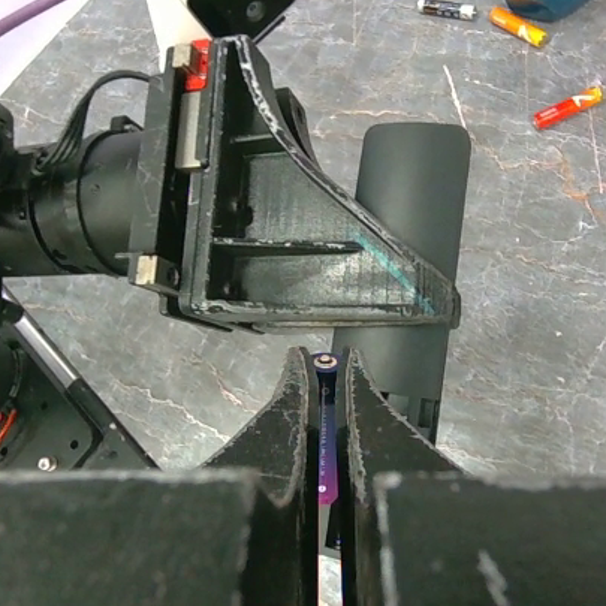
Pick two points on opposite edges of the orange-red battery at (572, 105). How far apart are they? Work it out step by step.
Physical span ≈ 4.6 cm
Edge pixels: (534, 123), (603, 91)
Span in the image = √((603 − 534)² + (123 − 91)²) = 76 px
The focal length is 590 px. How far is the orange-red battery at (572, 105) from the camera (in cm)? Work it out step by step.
Distance from the camera = focal length × physical span ÷ span in the image = 590 × 4.6 ÷ 76 = 35.7 cm
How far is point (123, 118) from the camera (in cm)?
23.6
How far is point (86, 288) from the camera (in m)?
0.435
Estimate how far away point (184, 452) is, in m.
0.369
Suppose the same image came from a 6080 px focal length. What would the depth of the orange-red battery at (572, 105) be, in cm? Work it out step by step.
Distance from the camera = focal length × physical span ÷ span in the image = 6080 × 4.6 ÷ 76 = 368.0 cm
